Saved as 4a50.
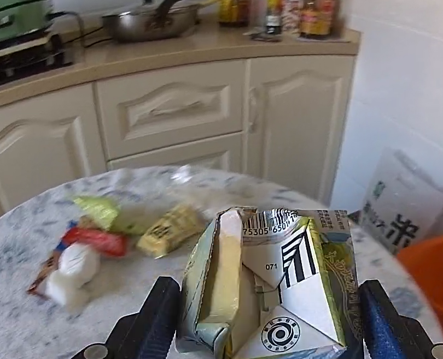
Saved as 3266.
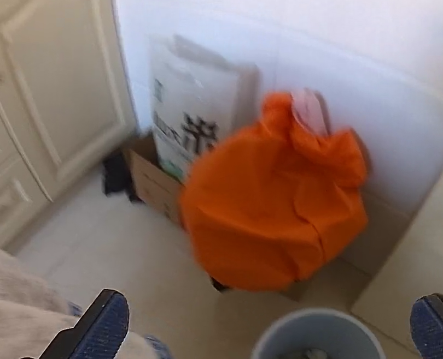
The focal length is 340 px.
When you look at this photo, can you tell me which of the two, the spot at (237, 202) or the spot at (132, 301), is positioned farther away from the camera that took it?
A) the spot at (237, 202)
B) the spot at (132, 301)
B
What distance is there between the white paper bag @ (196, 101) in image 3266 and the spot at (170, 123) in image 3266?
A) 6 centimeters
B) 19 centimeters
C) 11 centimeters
C
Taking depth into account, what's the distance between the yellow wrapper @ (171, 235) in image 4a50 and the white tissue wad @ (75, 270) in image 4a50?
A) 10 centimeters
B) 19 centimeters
A
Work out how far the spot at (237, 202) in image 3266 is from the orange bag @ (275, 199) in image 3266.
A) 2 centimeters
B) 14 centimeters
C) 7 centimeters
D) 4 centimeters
C
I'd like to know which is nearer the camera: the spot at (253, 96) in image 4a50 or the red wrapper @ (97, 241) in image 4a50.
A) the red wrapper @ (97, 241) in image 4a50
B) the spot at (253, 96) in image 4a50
A
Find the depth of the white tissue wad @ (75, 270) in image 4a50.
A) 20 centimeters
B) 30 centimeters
B
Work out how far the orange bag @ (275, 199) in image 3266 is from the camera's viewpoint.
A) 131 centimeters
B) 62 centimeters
B
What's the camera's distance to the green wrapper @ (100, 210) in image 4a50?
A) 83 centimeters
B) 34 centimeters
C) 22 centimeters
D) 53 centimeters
B
